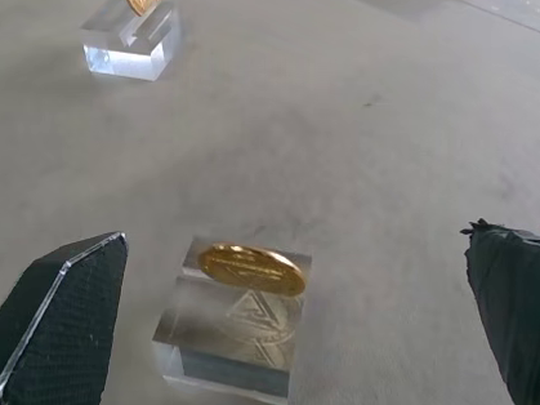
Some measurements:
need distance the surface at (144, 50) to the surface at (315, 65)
2.7 inches.

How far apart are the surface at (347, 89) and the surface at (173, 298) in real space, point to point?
4.6 inches.

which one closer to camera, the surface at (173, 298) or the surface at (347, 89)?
The surface at (173, 298).

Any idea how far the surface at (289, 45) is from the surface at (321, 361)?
5.6 inches.

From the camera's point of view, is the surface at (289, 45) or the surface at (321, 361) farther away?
The surface at (289, 45).

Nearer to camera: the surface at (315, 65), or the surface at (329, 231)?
The surface at (329, 231).

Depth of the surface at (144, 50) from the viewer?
7.6 inches.

